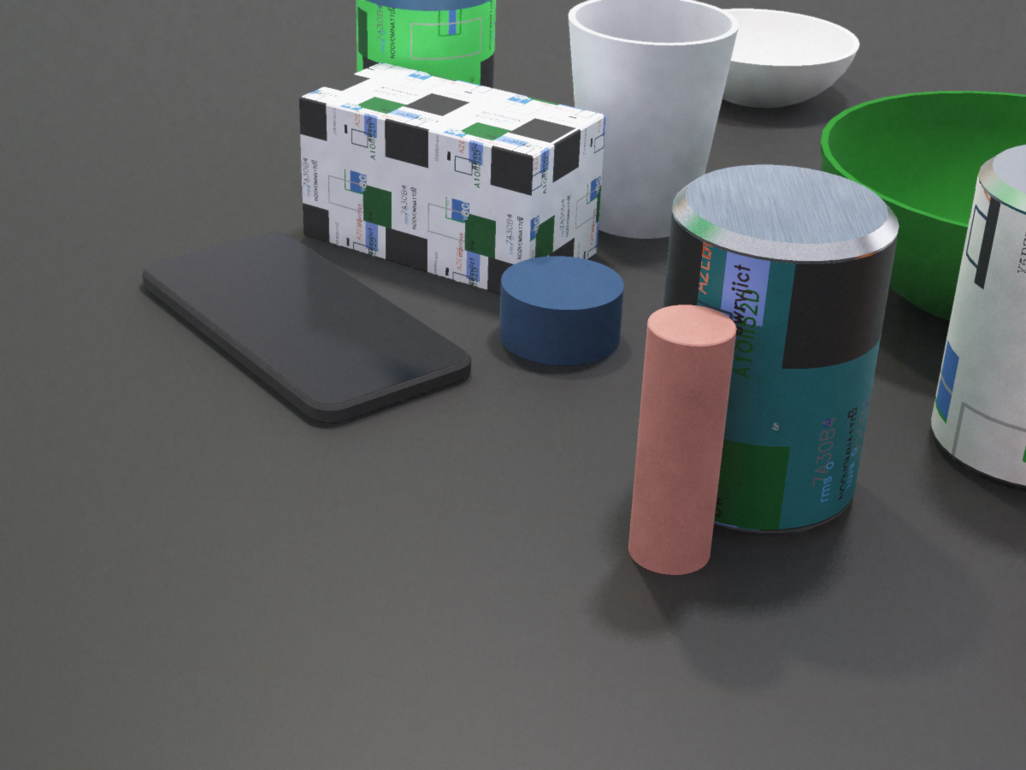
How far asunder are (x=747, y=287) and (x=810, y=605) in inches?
4.13

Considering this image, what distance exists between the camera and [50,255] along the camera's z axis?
2.359 ft

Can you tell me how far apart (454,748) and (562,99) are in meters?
0.554

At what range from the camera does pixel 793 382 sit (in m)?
0.509

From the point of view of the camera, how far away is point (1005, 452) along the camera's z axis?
0.566 meters

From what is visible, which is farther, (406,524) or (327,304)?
(327,304)

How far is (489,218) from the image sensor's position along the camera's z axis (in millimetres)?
685

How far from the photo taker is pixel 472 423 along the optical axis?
60.2 cm

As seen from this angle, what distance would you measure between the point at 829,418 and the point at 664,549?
70 mm

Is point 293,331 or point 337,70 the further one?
point 337,70

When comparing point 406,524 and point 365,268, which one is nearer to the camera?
point 406,524

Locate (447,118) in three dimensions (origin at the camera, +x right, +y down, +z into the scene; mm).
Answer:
(-29, -117, 695)

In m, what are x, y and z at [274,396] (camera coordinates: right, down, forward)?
(-0.093, 0.004, 0.615)

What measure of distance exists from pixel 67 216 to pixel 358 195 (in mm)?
148

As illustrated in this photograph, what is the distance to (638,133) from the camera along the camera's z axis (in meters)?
0.725

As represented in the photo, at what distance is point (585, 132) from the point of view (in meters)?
0.694

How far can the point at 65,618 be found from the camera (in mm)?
491
